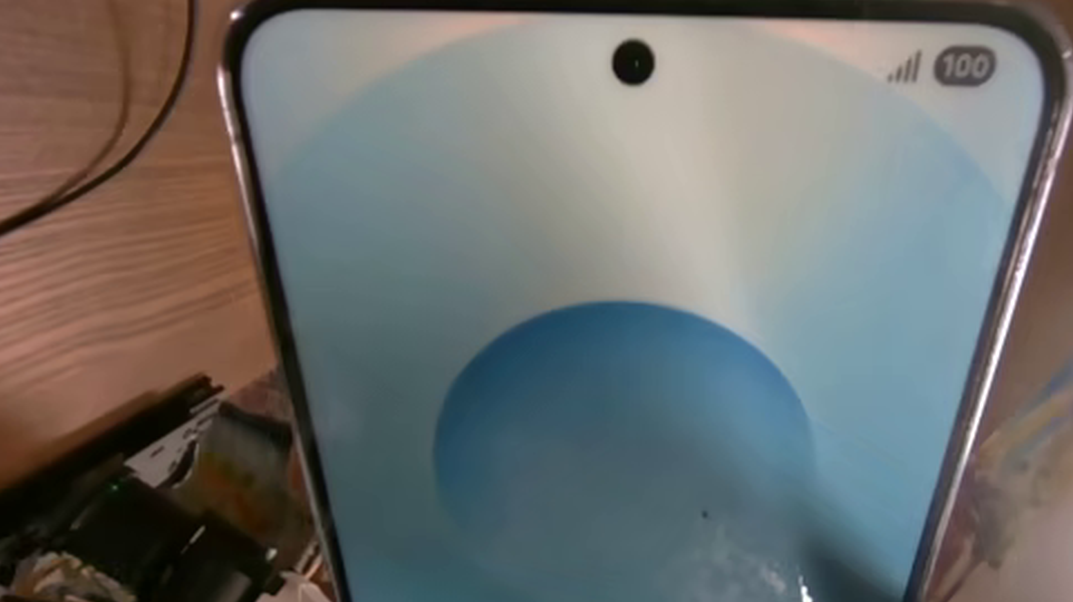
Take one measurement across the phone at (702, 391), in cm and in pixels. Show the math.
Physical span ≈ 7.3 cm
Endpoints: (291, 391), (982, 391)
Span in pixels = 982 - 291 = 691 px
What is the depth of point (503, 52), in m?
0.063
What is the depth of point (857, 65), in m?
0.062
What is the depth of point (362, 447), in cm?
8.1
